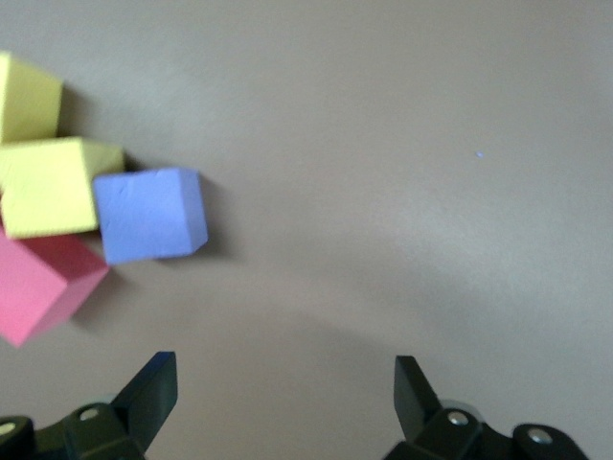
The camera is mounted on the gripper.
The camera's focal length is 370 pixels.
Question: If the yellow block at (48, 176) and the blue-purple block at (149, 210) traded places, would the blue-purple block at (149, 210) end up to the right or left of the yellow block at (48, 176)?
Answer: Left

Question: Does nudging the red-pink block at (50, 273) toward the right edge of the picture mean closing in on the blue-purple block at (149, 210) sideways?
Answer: Yes

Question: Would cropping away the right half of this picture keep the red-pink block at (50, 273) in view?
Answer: Yes

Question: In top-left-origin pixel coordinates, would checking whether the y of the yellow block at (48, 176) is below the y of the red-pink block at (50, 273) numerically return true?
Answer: Yes

